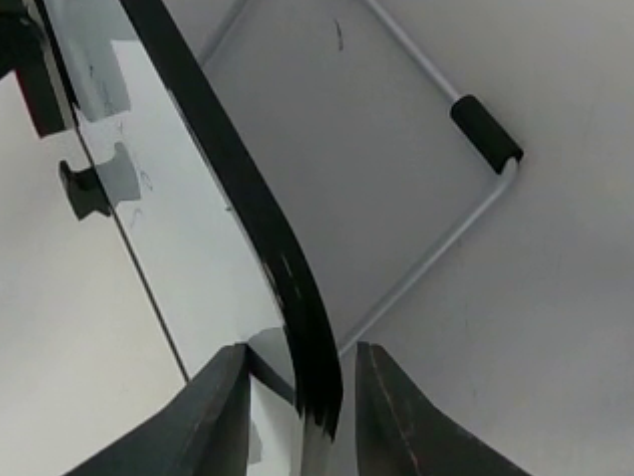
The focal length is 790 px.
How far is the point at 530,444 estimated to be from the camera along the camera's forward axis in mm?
231

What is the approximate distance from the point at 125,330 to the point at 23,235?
122 millimetres

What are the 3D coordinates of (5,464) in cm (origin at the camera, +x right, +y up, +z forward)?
(-18.7, -13.6, 45.9)

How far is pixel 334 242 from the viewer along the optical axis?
291mm

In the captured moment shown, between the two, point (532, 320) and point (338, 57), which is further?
point (338, 57)

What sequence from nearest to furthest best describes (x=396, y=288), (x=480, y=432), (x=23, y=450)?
(x=480, y=432) < (x=396, y=288) < (x=23, y=450)

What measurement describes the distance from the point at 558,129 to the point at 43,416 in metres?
0.328

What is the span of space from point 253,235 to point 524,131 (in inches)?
5.83

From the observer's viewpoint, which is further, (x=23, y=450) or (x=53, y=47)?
(x=23, y=450)

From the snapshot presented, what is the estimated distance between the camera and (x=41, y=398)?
43.4 centimetres

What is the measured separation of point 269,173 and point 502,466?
0.239 m

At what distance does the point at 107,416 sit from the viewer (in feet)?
1.272

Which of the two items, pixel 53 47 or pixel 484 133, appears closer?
pixel 484 133

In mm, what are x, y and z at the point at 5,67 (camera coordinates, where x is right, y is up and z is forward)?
(-118, 65, 297)

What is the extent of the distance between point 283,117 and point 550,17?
0.374 feet

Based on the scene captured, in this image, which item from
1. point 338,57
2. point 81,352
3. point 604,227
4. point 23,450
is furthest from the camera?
point 23,450

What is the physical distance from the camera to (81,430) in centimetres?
40.3

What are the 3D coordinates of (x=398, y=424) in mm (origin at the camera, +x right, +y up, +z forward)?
(10, -24, 100)

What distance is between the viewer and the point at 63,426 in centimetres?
41.6

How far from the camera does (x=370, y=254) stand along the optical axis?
0.278 meters

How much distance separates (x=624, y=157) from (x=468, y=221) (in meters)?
0.052

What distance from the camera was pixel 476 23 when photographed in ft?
0.845

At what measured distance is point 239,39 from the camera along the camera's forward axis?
1.107ft
